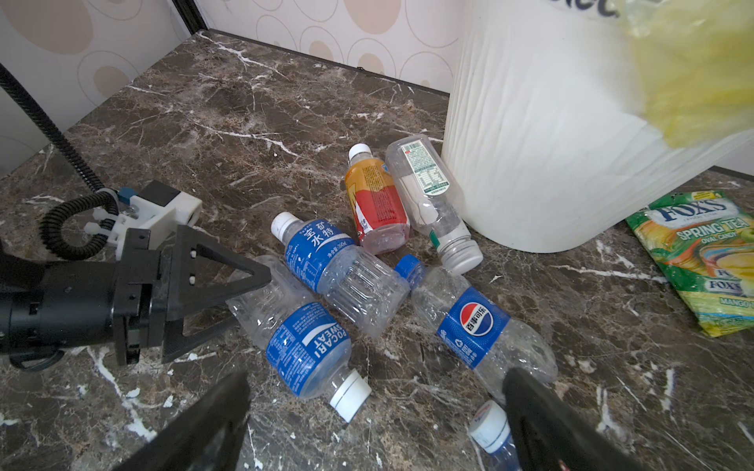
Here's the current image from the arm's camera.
Operator: Moving the white cap near (354, 389) horizontally to reach the blue label near (472, 326): right or left?
Robot: right
Operator: Does moving the gripper forward 1 in result in the fingertips passing the white cap near (354, 389)?
Robot: no
Operator: Within the camera frame, is the blue label near (472, 326) situated up or down from the white-green label near (433, 182)?
Robot: down
Operator: What's the sideways direction that gets the gripper in line with the white-green label near (433, 182)?
Robot: right
Operator: Looking at the frame, which way is the white-green label near (433, 182) from the white cap near (354, 389), up or down?
Robot: up
